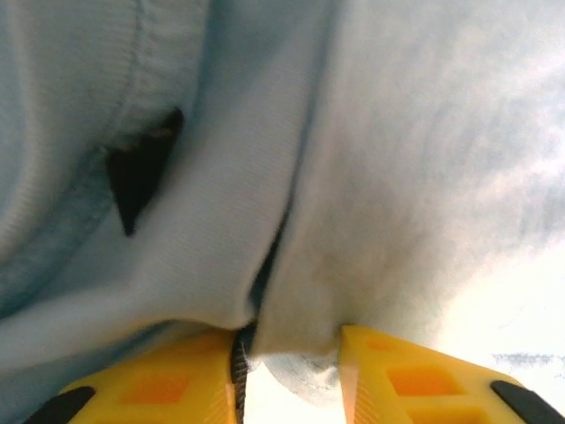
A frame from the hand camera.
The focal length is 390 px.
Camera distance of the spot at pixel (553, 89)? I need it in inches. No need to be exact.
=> 3 in
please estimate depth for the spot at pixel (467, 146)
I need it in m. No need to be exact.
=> 0.08 m
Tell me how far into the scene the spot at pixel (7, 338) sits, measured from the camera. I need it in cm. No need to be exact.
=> 7 cm
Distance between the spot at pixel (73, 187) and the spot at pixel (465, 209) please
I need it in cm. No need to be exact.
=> 8 cm
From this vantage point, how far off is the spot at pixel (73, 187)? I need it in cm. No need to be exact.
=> 7 cm
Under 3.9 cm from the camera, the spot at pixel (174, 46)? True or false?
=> false
